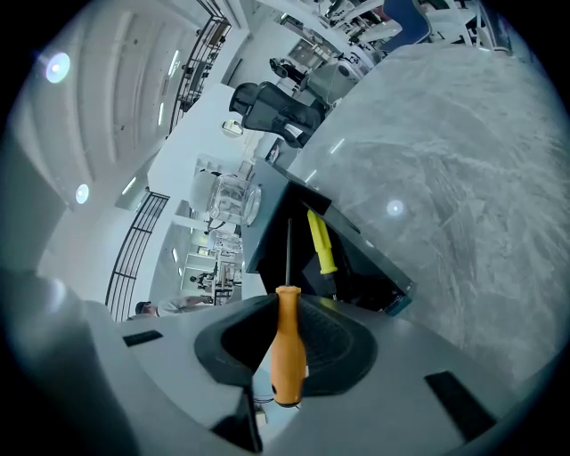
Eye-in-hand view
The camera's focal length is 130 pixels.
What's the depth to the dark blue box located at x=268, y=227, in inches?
6.4in

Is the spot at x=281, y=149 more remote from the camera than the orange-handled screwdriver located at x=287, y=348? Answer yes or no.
Yes

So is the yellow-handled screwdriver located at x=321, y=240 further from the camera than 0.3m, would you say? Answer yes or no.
No

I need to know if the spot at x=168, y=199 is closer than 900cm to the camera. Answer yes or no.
Yes

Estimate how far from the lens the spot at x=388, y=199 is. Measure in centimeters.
17.7cm

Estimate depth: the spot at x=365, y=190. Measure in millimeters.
214mm

